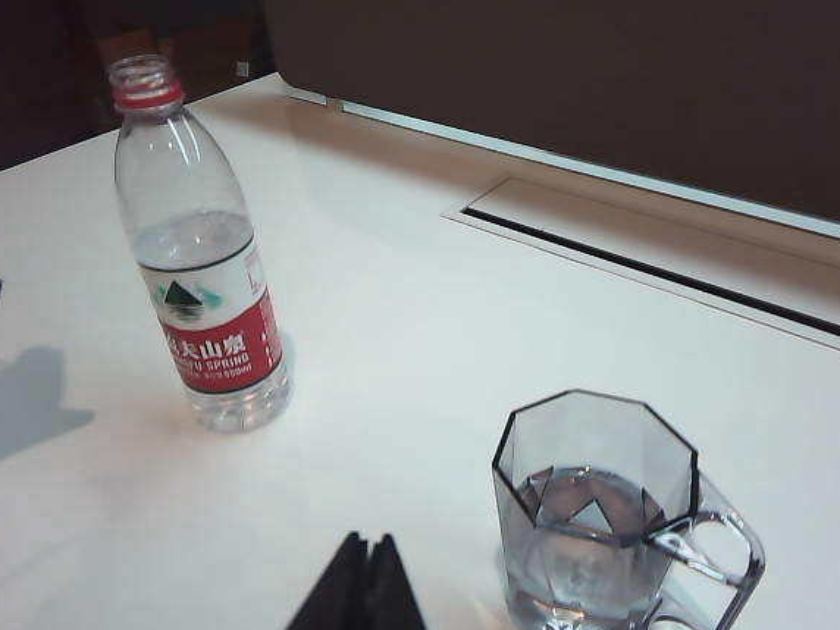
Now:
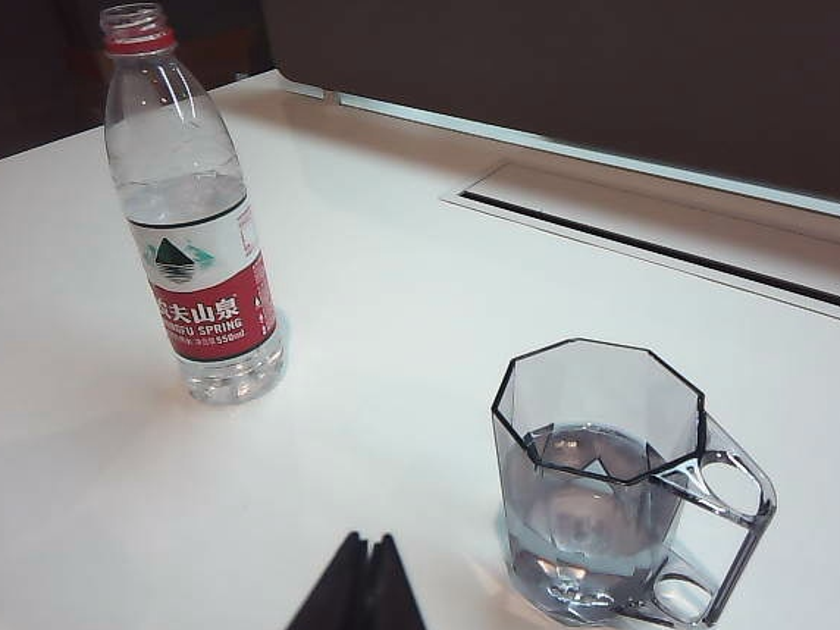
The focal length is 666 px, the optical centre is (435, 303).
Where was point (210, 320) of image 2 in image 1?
[218, 356]
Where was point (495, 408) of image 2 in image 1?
[496, 465]
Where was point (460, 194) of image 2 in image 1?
[462, 211]
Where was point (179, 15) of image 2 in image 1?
[179, 8]
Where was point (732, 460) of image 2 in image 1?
[723, 520]
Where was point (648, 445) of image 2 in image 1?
[644, 491]
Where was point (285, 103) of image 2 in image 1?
[288, 110]
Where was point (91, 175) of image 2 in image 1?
[96, 187]
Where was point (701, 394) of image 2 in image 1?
[695, 452]
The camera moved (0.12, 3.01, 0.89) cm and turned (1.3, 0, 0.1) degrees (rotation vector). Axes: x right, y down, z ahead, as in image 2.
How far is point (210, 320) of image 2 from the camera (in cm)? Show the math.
Same point in image 1: (218, 356)
Lens distortion: small
With the camera's turn undone = (218, 356) rotated by (-1.3, 0, -0.1) degrees = (218, 372)
Shift in y = 372 − 320 = 52 px
Pixels from centre = 372 − 303 = 69 px
Depth = (focal length × move down − pixels from centre × move ahead) / shift = (666 × 3.01 − 69 × 0.89) / 52 = (2004.66 − 61.41) / 52 = 1943.25 / 52 = 37.4 cm
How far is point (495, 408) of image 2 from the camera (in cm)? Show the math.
Same point in image 1: (496, 465)
Lens distortion: small
With the camera's turn undone = (496, 465) rotated by (-1.3, 0, -0.1) degrees = (497, 481)
Shift in y = 481 − 408 = 73 px
Pixels from centre = 481 − 303 = 178 px
Depth = (focal length × move down − pixels from centre × move ahead) / shift = (666 × 3.01 − 178 × 0.89) / 73 = (2004.66 − 158.42) / 73 = 1846.24 / 73 = 25.3 cm
